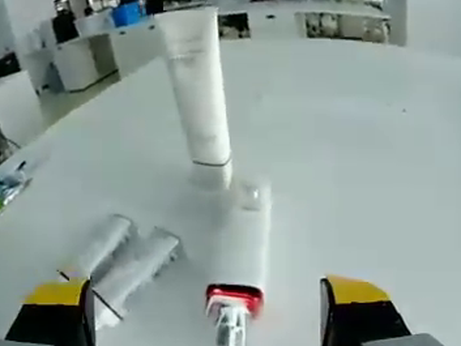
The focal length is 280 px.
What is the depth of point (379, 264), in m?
0.186
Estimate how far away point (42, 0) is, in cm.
339.0
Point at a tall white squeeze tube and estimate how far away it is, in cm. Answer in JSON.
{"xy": [196, 86], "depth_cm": 23.8}
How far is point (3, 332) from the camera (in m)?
0.167
